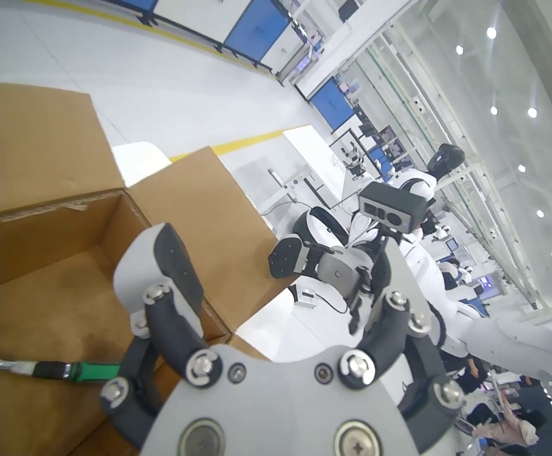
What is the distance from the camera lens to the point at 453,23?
15.892ft

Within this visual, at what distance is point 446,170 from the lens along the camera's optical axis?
1459 mm

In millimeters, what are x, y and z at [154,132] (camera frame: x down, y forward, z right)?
(-665, 1405, -893)

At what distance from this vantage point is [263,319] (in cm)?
51.5

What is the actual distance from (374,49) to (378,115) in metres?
1.831

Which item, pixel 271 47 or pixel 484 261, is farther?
pixel 484 261

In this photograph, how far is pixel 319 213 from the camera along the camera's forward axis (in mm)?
1955

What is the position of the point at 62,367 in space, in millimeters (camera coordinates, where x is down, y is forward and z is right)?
(167, 220, -261)

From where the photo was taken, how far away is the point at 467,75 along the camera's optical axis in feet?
17.404

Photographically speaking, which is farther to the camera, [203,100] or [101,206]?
[203,100]

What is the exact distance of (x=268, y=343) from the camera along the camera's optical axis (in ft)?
1.615

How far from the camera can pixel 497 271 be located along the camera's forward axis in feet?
16.068

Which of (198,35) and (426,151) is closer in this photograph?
(198,35)

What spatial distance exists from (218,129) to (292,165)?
117.5 centimetres

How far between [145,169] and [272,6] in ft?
13.217

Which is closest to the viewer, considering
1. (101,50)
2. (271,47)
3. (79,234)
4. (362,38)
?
(79,234)

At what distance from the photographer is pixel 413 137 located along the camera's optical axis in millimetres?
6222

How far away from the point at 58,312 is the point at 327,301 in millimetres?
1870

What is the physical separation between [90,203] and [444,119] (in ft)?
26.759

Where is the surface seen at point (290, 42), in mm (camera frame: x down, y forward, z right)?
(-3860, 4122, 176)

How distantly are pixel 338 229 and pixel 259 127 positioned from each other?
182.0 centimetres

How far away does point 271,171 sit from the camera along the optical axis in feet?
7.696

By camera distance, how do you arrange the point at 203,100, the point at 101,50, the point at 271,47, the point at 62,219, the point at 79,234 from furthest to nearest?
the point at 271,47 > the point at 203,100 > the point at 101,50 > the point at 79,234 > the point at 62,219
